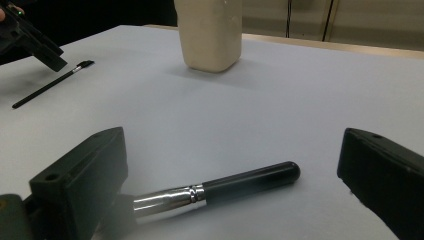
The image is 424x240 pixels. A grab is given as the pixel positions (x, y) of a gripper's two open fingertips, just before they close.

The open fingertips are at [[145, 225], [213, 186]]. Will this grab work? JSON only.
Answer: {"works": false, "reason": "too_narrow"}

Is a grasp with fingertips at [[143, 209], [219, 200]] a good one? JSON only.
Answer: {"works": false, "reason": "too_narrow"}

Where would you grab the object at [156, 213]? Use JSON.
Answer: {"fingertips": [[215, 176], [228, 217]]}

